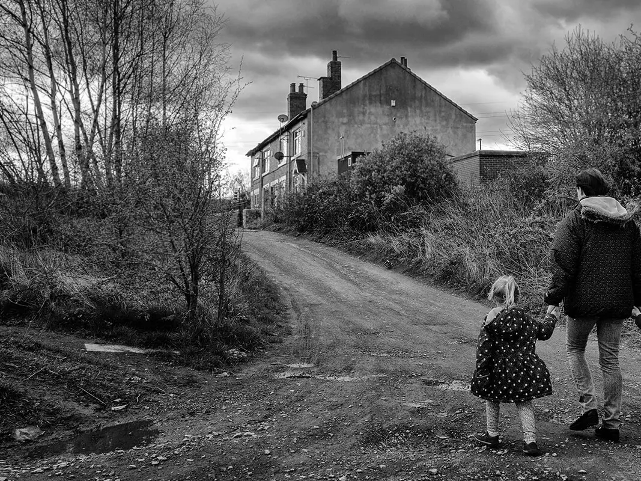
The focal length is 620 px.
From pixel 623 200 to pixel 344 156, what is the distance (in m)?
21.4

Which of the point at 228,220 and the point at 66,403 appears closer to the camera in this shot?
the point at 66,403

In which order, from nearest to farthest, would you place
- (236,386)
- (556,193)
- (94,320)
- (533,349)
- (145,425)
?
(533,349)
(145,425)
(236,386)
(94,320)
(556,193)

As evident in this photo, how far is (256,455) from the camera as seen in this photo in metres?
4.48

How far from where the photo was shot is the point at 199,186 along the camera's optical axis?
797 cm

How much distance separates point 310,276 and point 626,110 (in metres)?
8.45

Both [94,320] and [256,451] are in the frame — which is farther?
[94,320]

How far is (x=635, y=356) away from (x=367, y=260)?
34.4 feet

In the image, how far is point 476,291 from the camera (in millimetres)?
12490

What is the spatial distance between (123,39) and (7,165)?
396cm

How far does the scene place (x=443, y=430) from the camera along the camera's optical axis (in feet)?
15.6

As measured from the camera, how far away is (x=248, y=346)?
836 centimetres

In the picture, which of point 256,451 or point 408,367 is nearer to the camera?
point 256,451

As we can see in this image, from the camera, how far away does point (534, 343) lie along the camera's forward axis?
4.16 meters

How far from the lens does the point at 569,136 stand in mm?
16440

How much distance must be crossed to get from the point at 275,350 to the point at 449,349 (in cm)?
236

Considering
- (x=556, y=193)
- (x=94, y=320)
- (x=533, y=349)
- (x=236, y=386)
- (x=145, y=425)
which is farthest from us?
(x=556, y=193)

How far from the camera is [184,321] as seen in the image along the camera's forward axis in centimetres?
818

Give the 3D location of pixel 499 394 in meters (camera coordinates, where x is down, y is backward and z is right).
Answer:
(1.06, -4.13, 1.24)

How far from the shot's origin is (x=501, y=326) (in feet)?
13.7

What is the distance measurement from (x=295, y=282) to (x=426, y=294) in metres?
3.12

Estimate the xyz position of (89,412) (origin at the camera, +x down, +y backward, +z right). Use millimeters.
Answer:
(1519, -5695, -2017)

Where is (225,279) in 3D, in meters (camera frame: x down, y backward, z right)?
(0.56, -9.11, -1.35)
